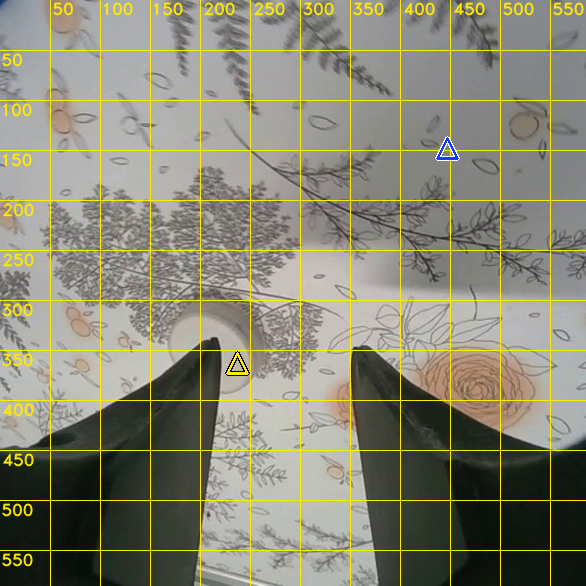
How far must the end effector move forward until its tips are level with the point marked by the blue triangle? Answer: about 4.3 cm
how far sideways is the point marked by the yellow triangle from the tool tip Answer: left: 2.0 cm
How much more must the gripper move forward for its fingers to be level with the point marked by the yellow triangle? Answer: about 2.1 cm
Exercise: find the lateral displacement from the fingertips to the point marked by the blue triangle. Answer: right: 4.8 cm
